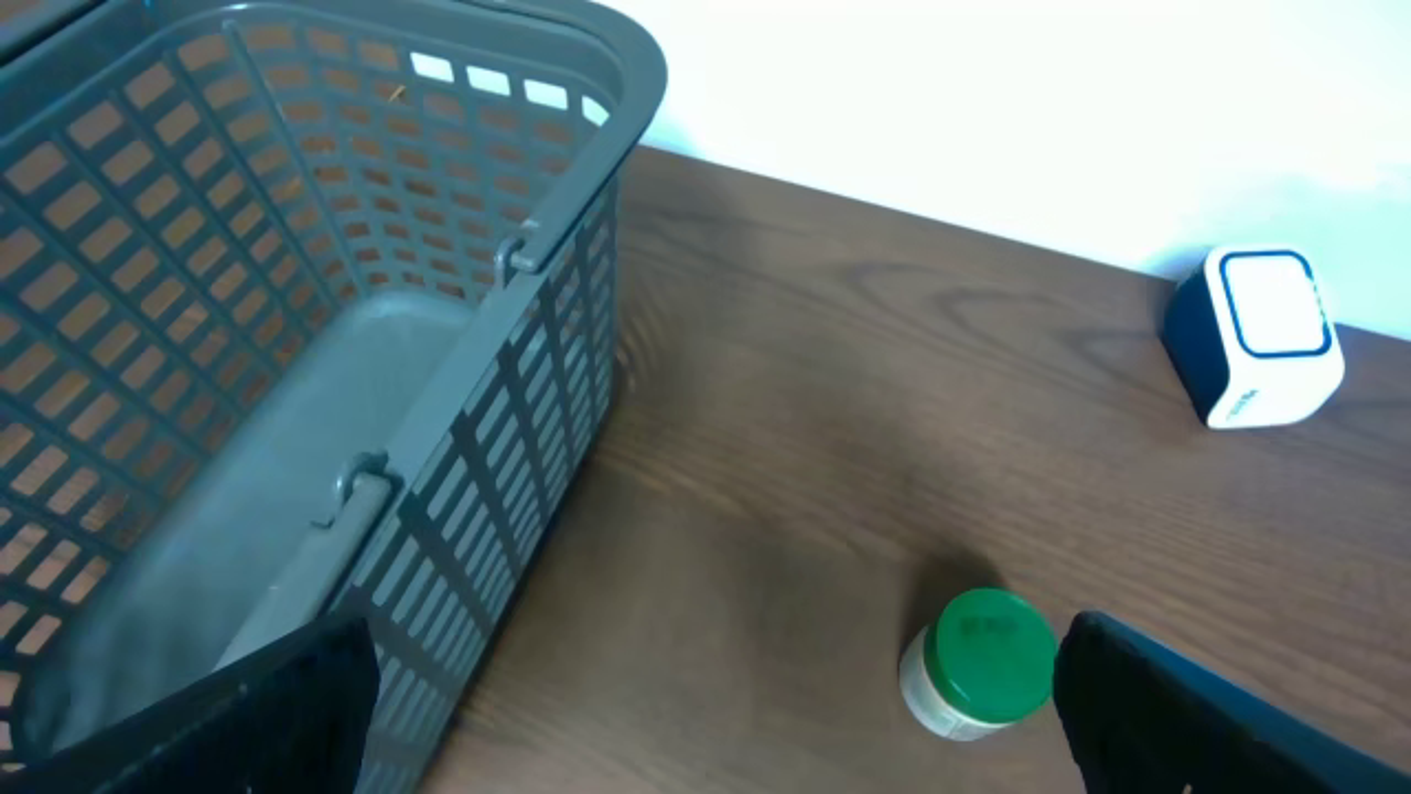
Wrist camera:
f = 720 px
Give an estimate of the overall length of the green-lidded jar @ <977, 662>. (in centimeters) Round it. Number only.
9
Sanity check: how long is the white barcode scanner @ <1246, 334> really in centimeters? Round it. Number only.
14
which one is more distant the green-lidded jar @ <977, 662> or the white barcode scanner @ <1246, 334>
white barcode scanner
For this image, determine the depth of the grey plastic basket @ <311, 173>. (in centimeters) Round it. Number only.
46
